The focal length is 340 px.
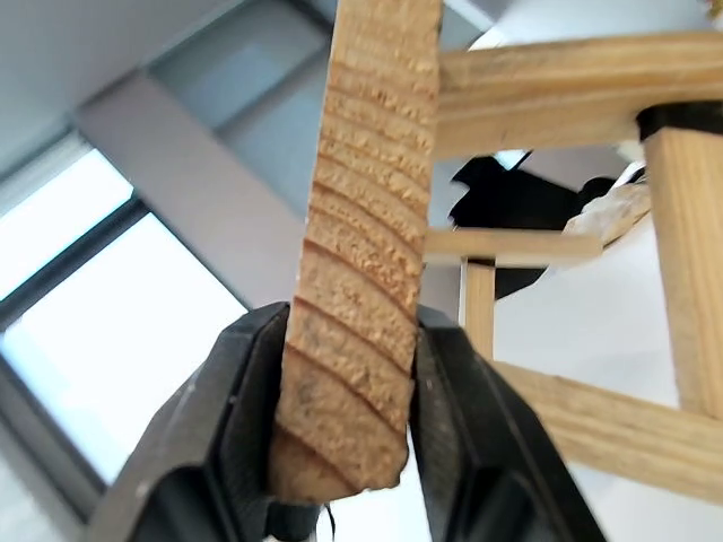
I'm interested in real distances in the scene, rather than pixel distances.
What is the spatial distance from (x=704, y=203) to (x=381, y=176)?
0.335ft

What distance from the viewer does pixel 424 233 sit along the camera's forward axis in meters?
0.083

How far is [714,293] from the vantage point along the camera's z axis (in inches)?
3.99

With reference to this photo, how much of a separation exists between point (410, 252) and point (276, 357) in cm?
3.9

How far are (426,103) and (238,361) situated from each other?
0.082 metres

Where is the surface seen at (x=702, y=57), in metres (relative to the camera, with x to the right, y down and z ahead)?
(0.111, -0.074, 0.105)

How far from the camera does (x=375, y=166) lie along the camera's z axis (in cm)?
8.9

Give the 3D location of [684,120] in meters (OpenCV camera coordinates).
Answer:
(0.109, -0.056, 0.111)

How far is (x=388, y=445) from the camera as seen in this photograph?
6.9cm

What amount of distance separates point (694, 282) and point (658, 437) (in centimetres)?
4.8

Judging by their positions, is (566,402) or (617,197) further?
(617,197)

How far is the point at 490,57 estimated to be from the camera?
11.1 centimetres

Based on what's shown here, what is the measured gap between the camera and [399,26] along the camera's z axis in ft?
0.317

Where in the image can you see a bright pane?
(102, 338)

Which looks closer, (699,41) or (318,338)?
(318,338)

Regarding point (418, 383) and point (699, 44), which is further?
point (699, 44)

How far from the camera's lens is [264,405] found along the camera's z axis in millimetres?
69

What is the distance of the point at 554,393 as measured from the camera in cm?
10.3
